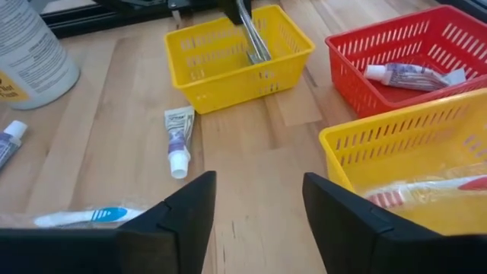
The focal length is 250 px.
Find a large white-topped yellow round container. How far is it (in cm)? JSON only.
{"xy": [30, 46], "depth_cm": 29.9}
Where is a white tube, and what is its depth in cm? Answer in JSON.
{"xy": [179, 133], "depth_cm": 25.6}
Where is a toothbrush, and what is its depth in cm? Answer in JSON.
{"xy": [426, 189], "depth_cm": 18.4}
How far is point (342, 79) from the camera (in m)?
0.268
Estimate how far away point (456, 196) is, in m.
0.176
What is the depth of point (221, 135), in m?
0.274
